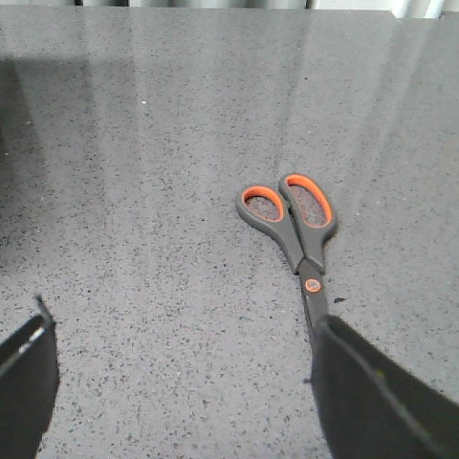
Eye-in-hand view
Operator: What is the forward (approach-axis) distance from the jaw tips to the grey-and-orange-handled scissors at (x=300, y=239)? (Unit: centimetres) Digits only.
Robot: 23.0
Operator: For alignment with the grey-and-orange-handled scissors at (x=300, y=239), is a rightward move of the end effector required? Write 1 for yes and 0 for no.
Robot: 1
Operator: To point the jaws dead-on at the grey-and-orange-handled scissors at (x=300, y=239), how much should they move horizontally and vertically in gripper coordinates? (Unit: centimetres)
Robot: right: 8.7; down: 6.9
